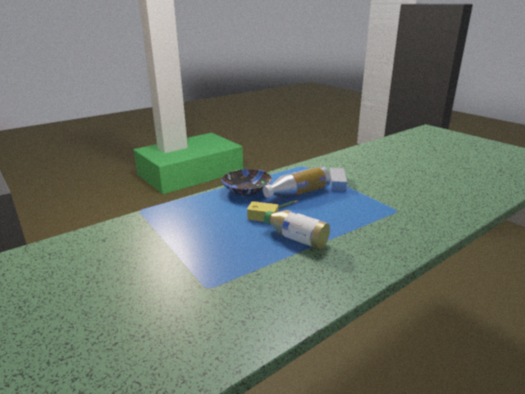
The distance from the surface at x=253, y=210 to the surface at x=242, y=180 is 21.7 cm.
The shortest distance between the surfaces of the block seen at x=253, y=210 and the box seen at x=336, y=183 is 20.1 cm.
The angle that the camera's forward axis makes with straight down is 64°.
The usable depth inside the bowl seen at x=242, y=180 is 2.9 cm.
